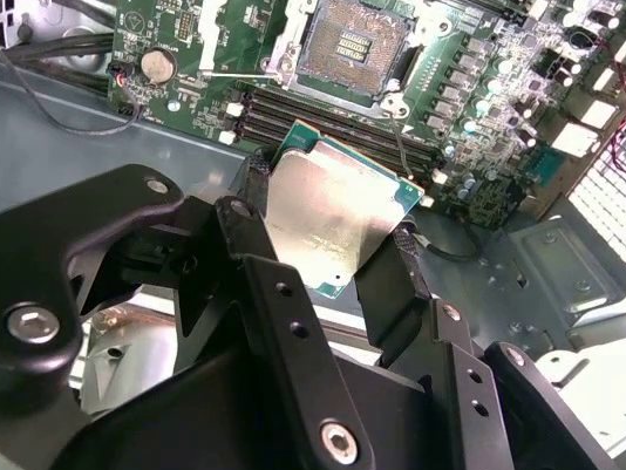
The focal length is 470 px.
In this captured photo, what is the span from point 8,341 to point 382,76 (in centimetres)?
27.8

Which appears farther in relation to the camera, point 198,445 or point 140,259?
point 140,259

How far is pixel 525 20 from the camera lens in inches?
10.57

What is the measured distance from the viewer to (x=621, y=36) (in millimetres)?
281

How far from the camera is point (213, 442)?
0.210ft

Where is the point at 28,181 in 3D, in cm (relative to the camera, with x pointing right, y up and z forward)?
(-14.1, 2.7, 22.2)

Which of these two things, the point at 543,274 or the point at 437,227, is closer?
the point at 543,274

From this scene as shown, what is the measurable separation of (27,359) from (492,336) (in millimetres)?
250

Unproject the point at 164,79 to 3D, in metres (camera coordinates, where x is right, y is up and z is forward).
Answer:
(-0.095, 0.100, 0.293)

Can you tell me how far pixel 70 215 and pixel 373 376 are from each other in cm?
6.7

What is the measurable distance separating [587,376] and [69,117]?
332mm

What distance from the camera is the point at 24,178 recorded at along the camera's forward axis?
0.222 metres

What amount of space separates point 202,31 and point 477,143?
7.78 inches

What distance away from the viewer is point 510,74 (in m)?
0.301

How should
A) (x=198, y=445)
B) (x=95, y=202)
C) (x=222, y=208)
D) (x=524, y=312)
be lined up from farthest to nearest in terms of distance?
(x=524, y=312), (x=222, y=208), (x=95, y=202), (x=198, y=445)

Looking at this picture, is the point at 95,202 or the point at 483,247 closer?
the point at 95,202

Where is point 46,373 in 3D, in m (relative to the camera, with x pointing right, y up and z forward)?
(-0.035, -0.018, 0.059)

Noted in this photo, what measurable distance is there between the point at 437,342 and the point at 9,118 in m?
0.273

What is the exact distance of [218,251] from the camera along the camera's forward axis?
0.341 ft

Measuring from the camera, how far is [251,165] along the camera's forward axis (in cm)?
14.7

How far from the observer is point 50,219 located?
0.082m

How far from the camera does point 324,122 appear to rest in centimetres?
31.5

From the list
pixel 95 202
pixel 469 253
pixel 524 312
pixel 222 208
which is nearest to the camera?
pixel 95 202
